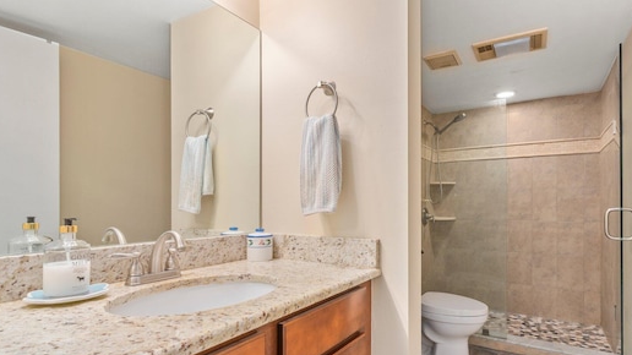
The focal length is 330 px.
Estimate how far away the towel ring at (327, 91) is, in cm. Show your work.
Opposite edges: (333, 82), (333, 115)
Actual span ≈ 14.0 cm
Span in the image = 115 − 82 = 33 px
Depth = focal length × actual span ÷ span in the image = 330 × 14.0 ÷ 33 = 140.0 cm
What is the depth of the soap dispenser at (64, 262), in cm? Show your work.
Opposite edges: (66, 217), (66, 297)
Actual span ≈ 21.3 cm
Span in the image = 297 − 217 = 80 px
Depth = focal length × actual span ÷ span in the image = 330 × 21.3 ÷ 80 = 87.9 cm
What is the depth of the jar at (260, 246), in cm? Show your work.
Opposite edges: (260, 227), (260, 261)
Actual span ≈ 15.2 cm
Span in the image = 261 − 227 = 34 px
Depth = focal length × actual span ÷ span in the image = 330 × 15.2 ÷ 34 = 147.5 cm
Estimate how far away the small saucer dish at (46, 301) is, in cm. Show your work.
Opposite edges: (23, 300), (108, 290)
Actual span ≈ 21.9 cm
Span in the image = √((108 − 23)² + (300 − 290)²) = 86 px
Depth = focal length × actual span ÷ span in the image = 330 × 21.9 ÷ 86 = 84.0 cm
